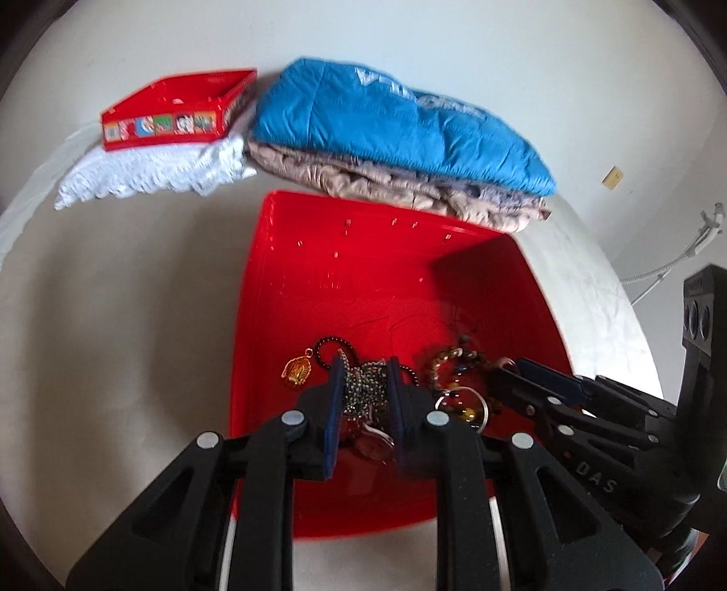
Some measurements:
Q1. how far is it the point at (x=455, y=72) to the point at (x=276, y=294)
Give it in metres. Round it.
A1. about 0.59 m

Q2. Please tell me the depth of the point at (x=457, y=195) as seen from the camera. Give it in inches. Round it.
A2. about 14 in

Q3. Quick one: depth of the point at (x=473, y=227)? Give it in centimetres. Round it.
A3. about 26 cm

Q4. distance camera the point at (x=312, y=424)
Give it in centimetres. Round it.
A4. about 8 cm

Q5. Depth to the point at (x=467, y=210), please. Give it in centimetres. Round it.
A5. about 34 cm

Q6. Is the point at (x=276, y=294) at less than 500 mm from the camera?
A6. yes

